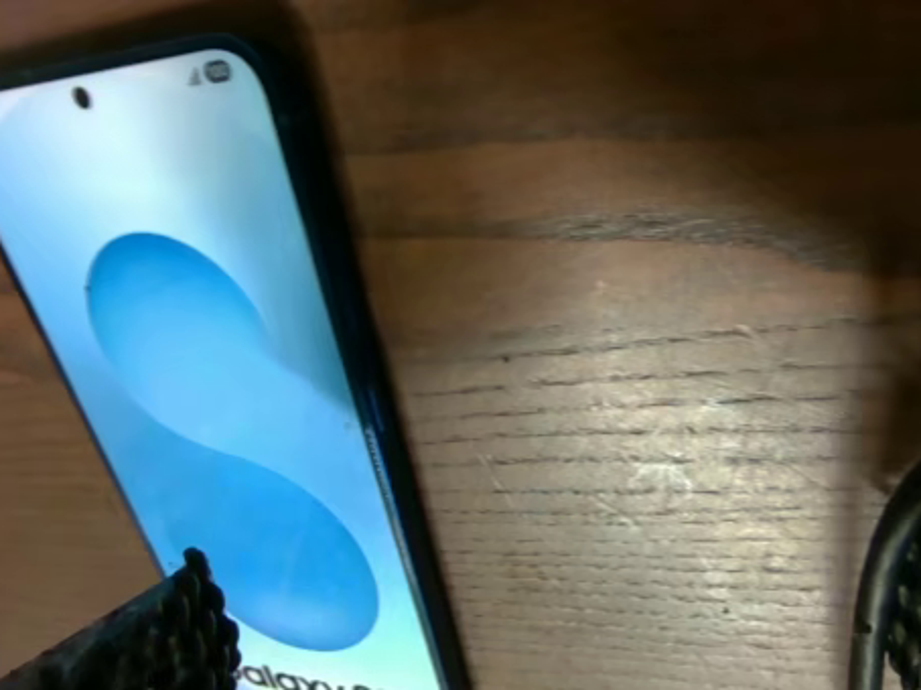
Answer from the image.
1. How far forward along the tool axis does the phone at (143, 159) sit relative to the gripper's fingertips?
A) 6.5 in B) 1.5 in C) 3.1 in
B
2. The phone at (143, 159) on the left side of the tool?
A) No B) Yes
B
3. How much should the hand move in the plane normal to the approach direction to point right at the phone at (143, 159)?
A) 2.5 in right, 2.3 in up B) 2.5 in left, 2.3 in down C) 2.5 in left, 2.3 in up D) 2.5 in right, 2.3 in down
C
